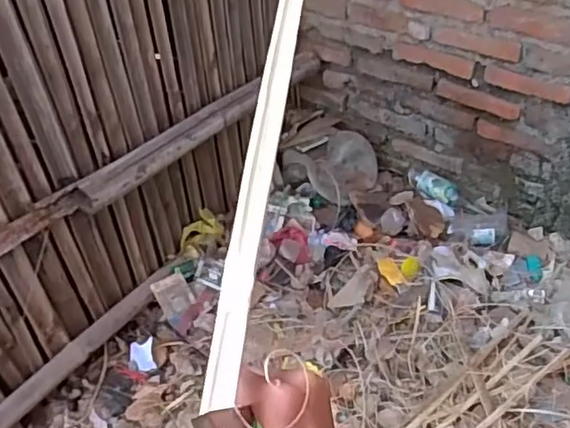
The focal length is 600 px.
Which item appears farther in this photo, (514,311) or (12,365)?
(514,311)

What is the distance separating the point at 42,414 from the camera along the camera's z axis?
123.9cm

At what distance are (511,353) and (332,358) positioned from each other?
15.17 inches

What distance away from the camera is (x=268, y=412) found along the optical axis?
1.217ft

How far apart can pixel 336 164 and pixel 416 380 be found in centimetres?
65.7

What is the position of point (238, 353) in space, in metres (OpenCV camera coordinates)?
(-0.026, 0.084, 0.359)

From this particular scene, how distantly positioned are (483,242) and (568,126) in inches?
14.03

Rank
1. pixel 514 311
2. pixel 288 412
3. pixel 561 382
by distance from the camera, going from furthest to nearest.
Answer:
pixel 514 311
pixel 561 382
pixel 288 412

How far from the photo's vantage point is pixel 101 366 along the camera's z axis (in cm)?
131.0

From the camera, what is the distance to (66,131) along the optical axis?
1.149m

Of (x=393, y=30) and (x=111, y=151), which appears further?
(x=393, y=30)

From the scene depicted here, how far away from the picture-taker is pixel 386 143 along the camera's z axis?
1719 millimetres

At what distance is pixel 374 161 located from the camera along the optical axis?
168.2 cm

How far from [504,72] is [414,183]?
1.206 ft

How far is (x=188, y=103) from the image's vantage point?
4.546 ft

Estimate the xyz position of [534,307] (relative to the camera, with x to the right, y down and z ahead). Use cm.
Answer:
(58.4, 21.9, 132.1)

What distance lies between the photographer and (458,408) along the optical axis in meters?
1.123

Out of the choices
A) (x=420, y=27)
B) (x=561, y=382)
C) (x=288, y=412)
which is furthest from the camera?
(x=420, y=27)

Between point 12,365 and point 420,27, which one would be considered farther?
point 420,27

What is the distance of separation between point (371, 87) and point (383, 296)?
630 mm

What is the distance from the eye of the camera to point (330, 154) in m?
1.711

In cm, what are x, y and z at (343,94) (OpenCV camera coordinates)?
(18.1, -33.7, 174.6)

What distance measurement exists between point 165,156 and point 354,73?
66.8cm
